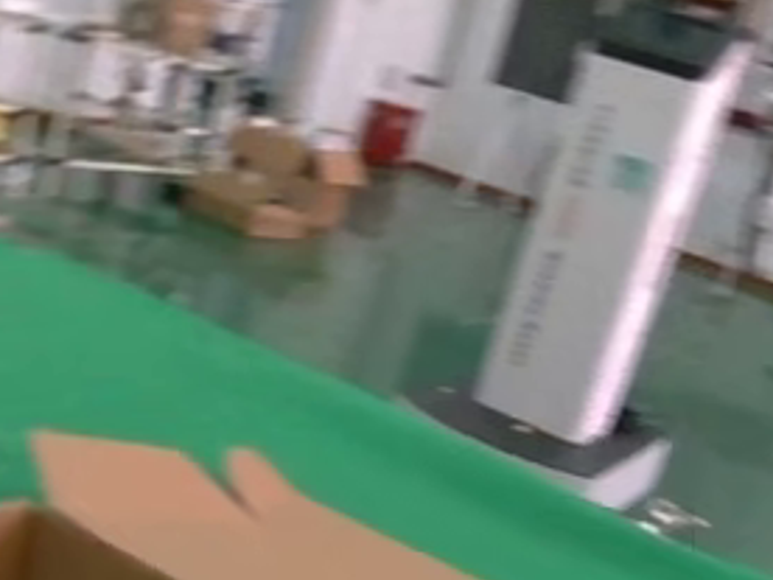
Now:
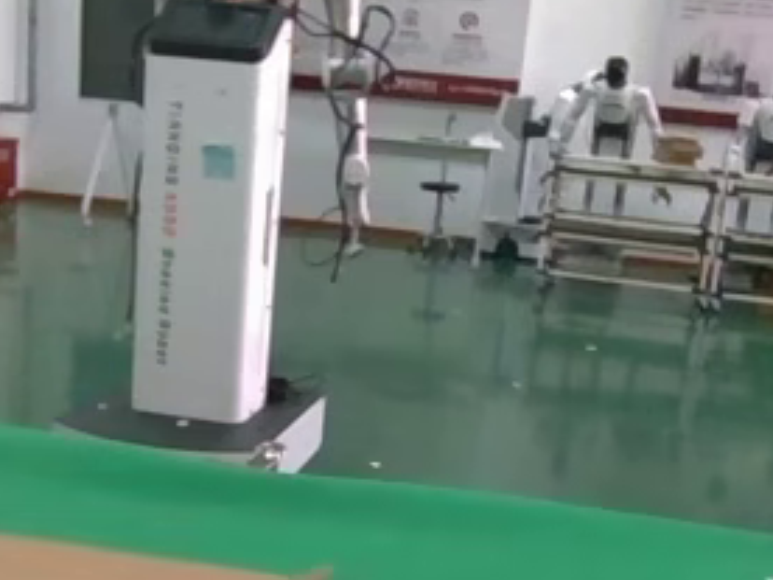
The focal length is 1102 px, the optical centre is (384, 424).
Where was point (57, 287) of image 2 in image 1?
[422, 261]
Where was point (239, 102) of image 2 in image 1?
[670, 118]
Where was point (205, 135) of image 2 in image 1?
[625, 145]
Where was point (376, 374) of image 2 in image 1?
[719, 428]
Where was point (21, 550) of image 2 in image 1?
[391, 556]
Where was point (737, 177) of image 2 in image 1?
out of view
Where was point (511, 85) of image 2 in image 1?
out of view
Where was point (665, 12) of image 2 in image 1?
out of view
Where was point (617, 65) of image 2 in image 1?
out of view
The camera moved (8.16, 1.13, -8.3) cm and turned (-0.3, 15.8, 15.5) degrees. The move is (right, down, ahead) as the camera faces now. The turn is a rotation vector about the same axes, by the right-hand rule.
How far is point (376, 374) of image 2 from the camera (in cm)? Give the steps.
In image 1: (719, 428)
Lens distortion: small
Without the rotation = (719, 428) rotated by (0.3, -15.8, -15.5) degrees = (398, 376)
Disparity in x = 398 − 376 = 22 px
Pixels from centre = 398 − 384 = 14 px
Depth = (focal length × move right − pixels from centre × move ahead) / disparity = (1102 × 8.16 − 14 × (-8.3)) / 22 = (8992.32 − (-116.2)) / 22 = 9108.52 / 22 = 414.0 cm
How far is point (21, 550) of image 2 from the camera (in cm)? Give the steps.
In image 1: (391, 556)
Lens distortion: small
Without the rotation = (391, 556) rotated by (0.3, -15.8, -15.5) degrees = (120, 589)
Disparity in x = 120 − 21 = 99 px
Pixels from centre = 120 − 384 = -264 px
Depth = (focal length × move right − pixels from centre × move ahead) / disparity = (1102 × 8.16 − (-264) × (-8.3)) / 99 = (8992.32 − 2191.2) / 99 = 6801.12 / 99 = 68.7 cm
